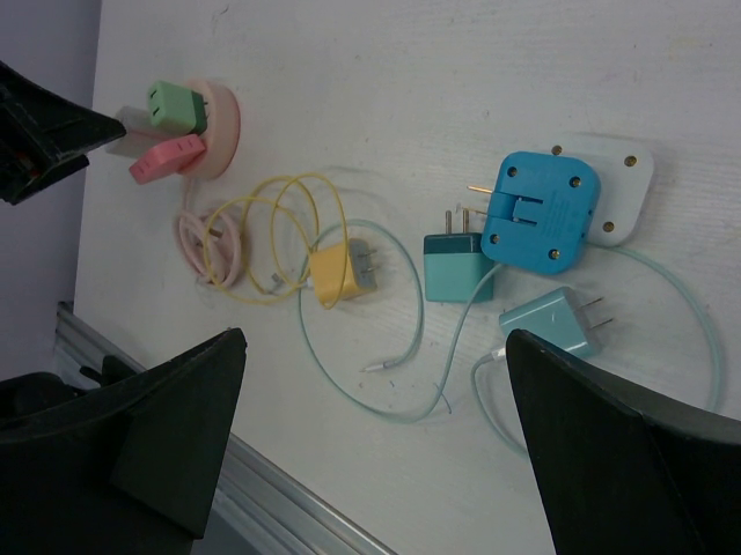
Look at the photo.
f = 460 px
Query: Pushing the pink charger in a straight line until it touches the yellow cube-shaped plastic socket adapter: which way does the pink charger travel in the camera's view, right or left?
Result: right
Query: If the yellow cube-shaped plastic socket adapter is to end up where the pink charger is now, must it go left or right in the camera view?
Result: left
